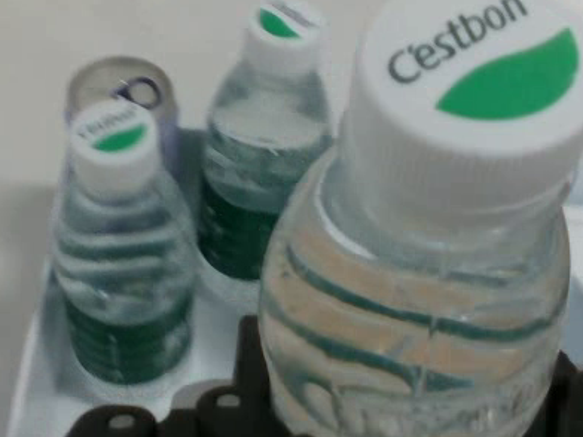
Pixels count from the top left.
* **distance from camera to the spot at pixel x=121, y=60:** 0.419 m
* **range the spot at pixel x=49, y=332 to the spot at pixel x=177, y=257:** 0.092 m
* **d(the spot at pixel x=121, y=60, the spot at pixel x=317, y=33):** 0.107 m
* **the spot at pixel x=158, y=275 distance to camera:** 0.364 m
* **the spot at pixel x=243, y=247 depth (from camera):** 0.448 m
